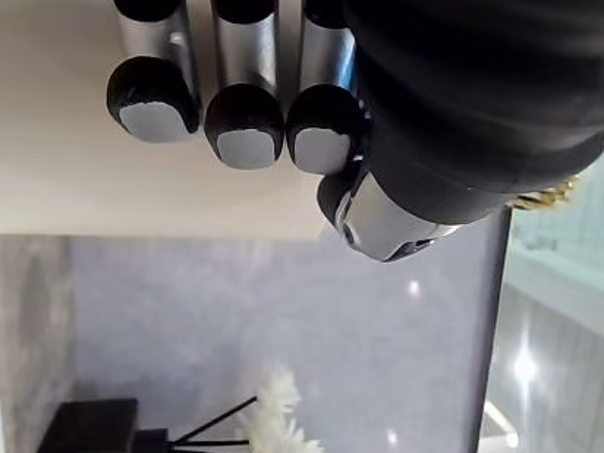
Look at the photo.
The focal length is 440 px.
### Which is nearer to the camera, would you say: the point at 493,135 or the point at 183,178?
[a] the point at 493,135
[b] the point at 183,178
[a]

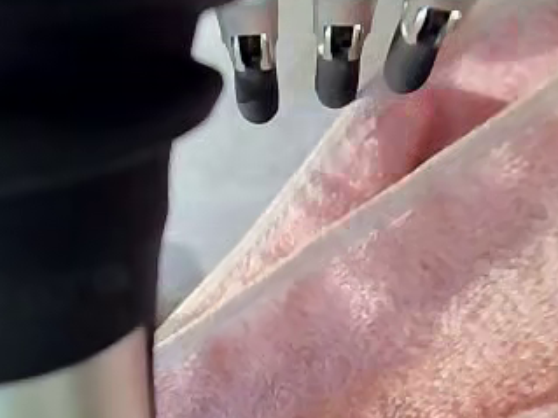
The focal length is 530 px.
### Which is nearer to the camera, would you say: the point at 142,266 or the point at 355,324?
[a] the point at 142,266
[b] the point at 355,324
[a]

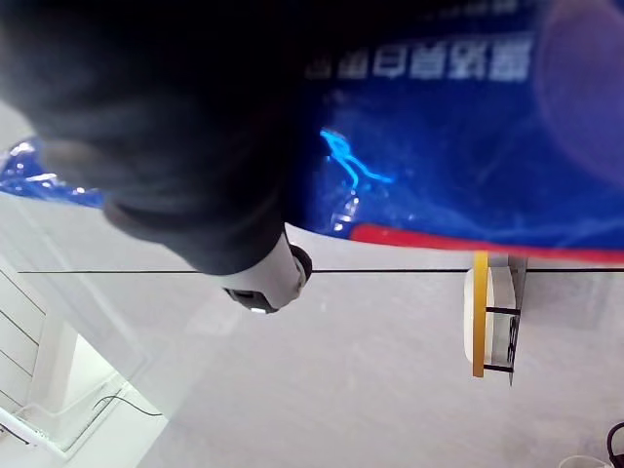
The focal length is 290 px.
### Which is nearer to the camera, would you say: the tube @ 439,146 or the point at 214,260?
[a] the point at 214,260
[b] the tube @ 439,146
[b]

